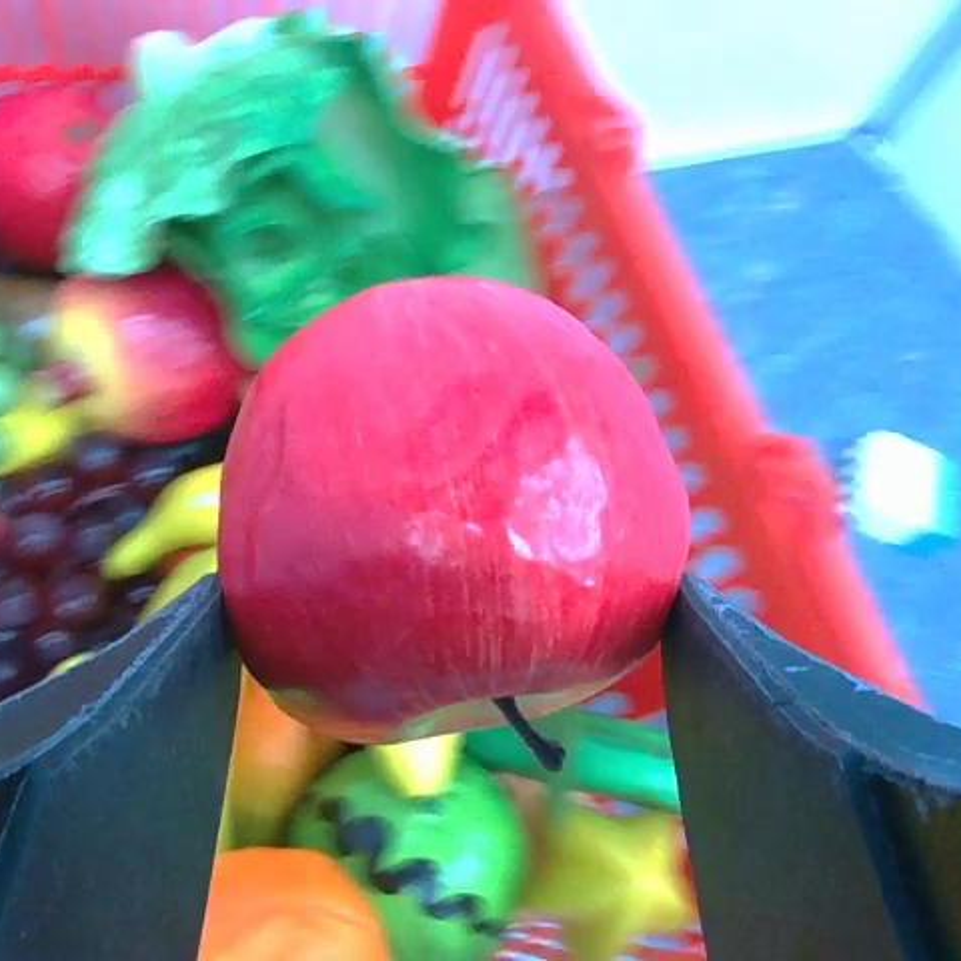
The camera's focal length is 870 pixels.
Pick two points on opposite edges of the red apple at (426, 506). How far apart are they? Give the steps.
Real span ~ 6.8 cm
Edges: (219, 542), (675, 464)
Span in the image = sqrt((675 - 219)**2 + (542 - 464)**2) = 463 px
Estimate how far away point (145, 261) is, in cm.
28.4
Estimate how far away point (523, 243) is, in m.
0.383
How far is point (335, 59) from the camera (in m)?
0.284
